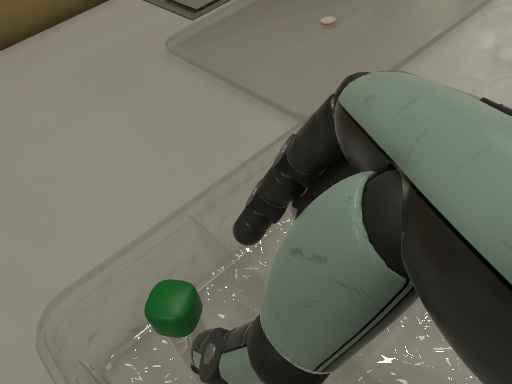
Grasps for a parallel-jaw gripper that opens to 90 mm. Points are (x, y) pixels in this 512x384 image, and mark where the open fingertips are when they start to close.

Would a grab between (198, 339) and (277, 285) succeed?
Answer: No

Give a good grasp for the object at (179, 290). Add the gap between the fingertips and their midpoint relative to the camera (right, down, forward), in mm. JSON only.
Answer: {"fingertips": [[144, 358], [229, 305]], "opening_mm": 48, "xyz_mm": [-34, 70, 232]}

